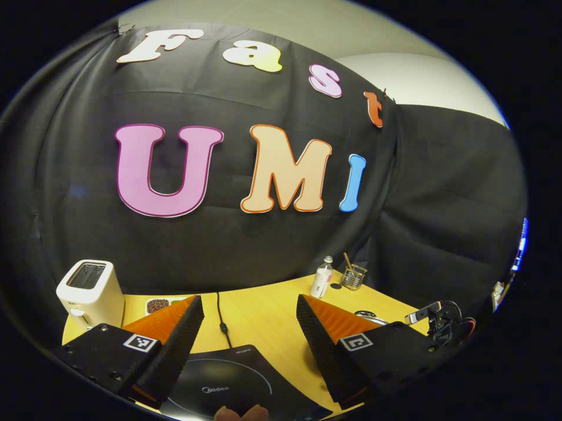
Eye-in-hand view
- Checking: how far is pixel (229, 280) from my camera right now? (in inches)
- About 23.4 inches from the camera.
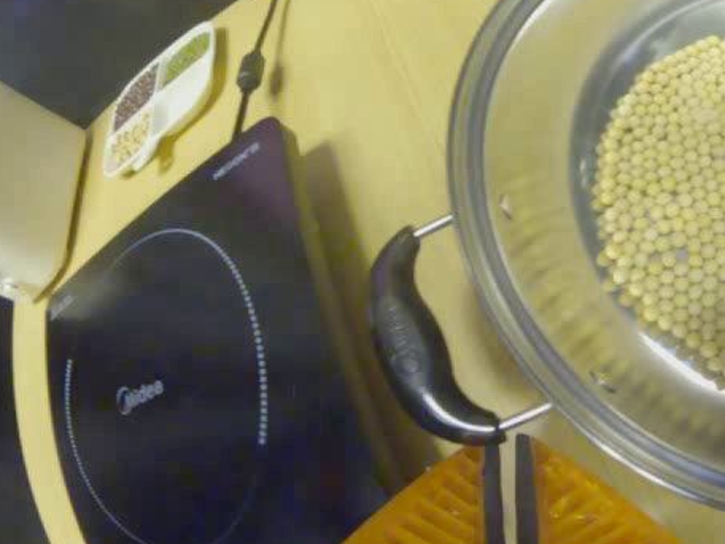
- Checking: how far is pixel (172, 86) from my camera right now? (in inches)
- About 17.6 inches from the camera.
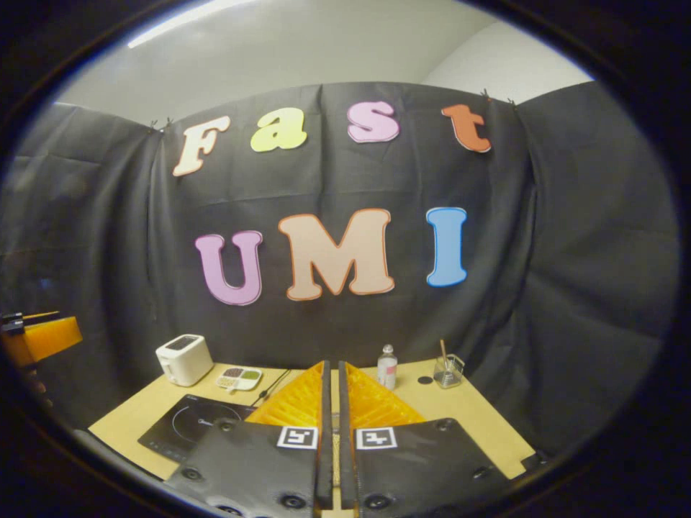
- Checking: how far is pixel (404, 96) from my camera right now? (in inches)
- About 27.1 inches from the camera.
